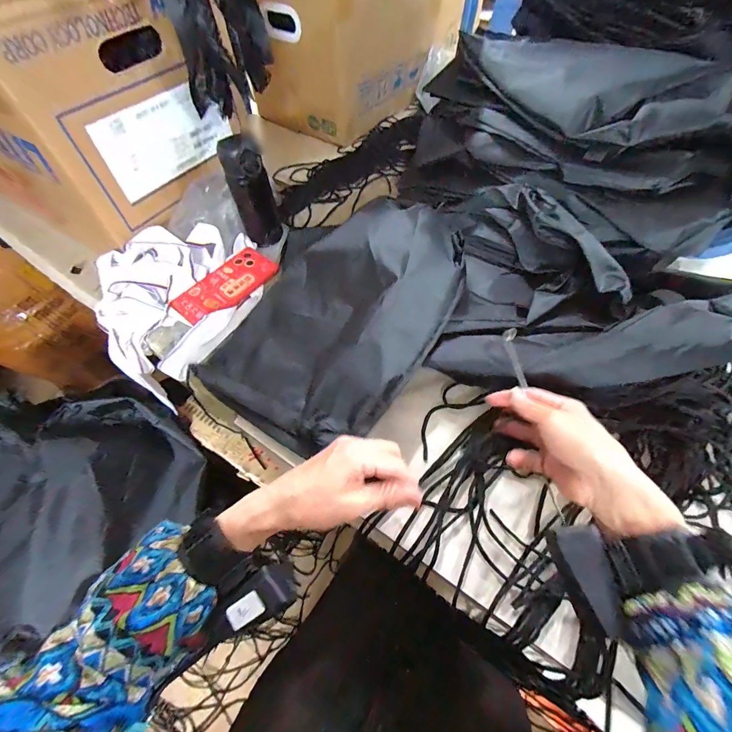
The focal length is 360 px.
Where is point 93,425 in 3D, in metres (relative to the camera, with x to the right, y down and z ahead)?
(-0.512, 0.111, 0.671)

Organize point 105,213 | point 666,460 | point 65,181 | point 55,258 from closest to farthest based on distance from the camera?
1. point 666,460
2. point 65,181
3. point 105,213
4. point 55,258

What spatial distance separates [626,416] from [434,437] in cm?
21.7

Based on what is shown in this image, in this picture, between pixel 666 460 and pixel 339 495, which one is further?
pixel 666 460

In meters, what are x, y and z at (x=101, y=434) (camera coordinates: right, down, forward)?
(-0.502, 0.129, 0.678)

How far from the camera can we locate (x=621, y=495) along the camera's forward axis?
262mm

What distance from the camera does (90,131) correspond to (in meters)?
0.434

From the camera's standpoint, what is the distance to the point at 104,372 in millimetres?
1164

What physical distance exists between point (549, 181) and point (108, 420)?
2.829 ft

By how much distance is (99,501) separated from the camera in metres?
0.636

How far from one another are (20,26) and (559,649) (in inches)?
30.38

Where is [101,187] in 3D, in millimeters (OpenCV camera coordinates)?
(-352, -238, 475)

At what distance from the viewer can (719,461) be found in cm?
36.8

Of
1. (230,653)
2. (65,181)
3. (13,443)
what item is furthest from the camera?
(230,653)

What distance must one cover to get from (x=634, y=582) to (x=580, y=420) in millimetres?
119

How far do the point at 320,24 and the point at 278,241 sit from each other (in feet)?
1.342

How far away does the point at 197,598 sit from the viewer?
261 millimetres

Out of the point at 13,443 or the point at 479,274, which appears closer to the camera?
the point at 479,274

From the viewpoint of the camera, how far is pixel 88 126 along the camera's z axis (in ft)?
1.406

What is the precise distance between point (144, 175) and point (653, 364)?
2.243 ft

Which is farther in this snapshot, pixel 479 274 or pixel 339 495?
pixel 479 274

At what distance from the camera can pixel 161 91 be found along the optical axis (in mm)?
481

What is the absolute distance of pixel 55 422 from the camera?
25.24 inches
